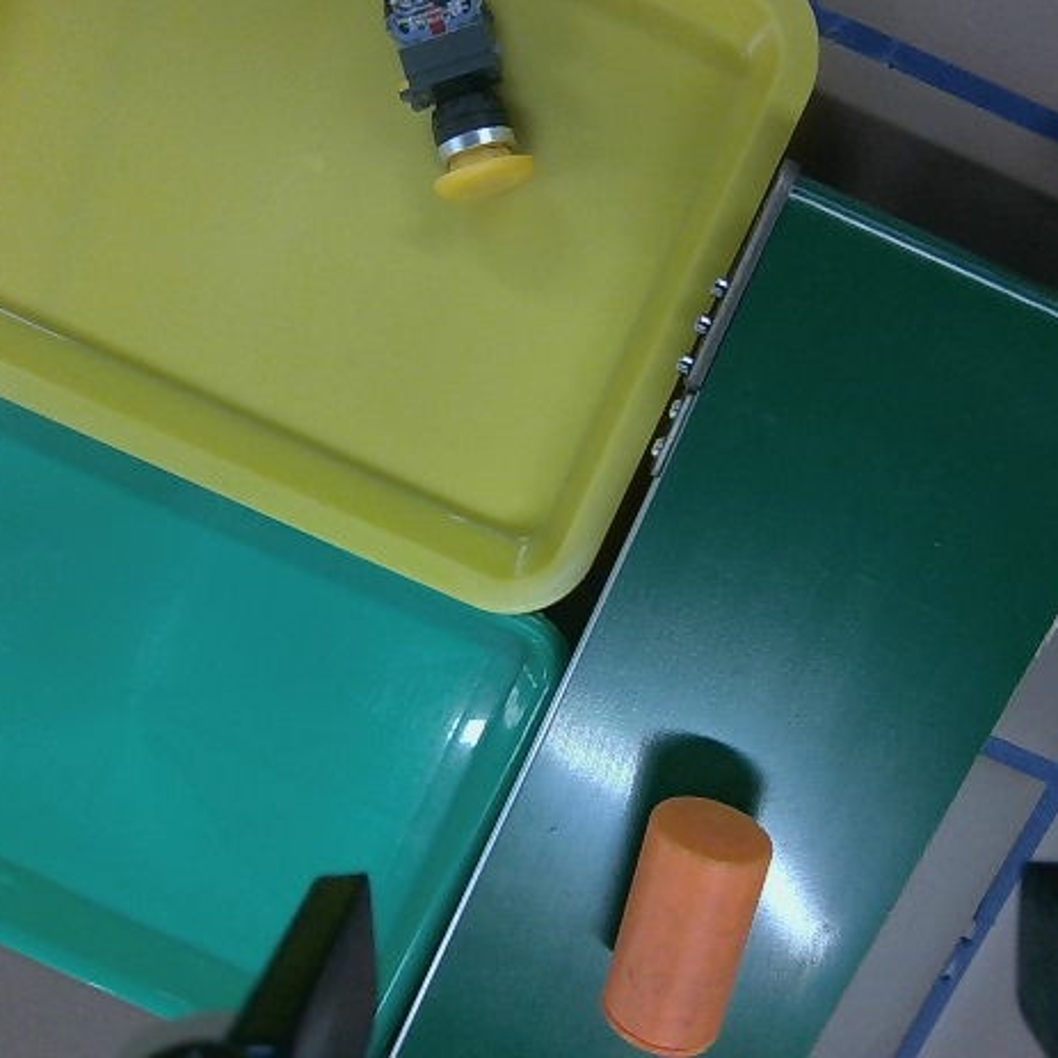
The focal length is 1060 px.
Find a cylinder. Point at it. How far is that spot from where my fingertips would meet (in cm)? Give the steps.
Where the fingertips would meet: at (688, 892), depth ≈ 16.0 cm
Cylinder: at (704, 853), depth ≈ 38.1 cm
Forward = object depth - fingertip depth = 38.1 - 16.0 = 22.1 cm
Right of the fingertips ≈ 2.2 cm
Down from the fingertips ≈ 6.5 cm
Total distance = sqrt(forward^2 + right^2 + down^2) = sqrt(22.1^2 + 2.2^2 + 6.5^2) = 23.1 cm
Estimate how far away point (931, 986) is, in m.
0.496
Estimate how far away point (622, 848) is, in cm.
41.1
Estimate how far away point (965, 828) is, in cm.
47.8
